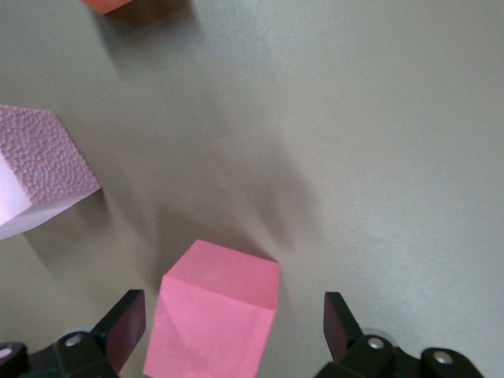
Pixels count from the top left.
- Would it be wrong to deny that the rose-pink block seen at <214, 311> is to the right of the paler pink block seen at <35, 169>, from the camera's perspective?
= yes
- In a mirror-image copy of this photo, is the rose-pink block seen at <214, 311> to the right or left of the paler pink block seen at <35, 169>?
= left
